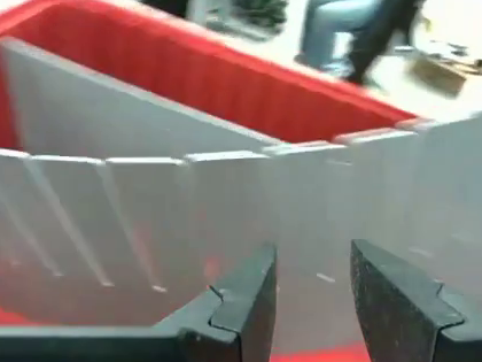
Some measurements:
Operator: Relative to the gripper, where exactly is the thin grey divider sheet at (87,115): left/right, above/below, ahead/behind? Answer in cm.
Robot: Left 20.1 centimeters, up 0.3 centimeters, forward 26.5 centimeters.
